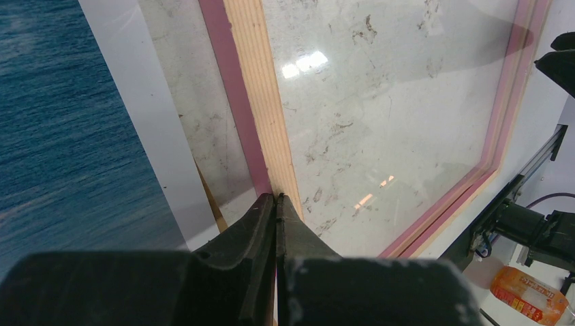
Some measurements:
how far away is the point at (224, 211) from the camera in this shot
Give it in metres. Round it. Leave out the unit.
0.15
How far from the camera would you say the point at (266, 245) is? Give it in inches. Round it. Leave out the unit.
4
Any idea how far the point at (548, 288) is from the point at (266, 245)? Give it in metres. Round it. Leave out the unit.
0.99
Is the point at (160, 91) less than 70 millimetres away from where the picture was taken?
no
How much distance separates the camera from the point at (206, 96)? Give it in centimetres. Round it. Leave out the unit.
13
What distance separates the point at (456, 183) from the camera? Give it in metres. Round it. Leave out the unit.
0.36
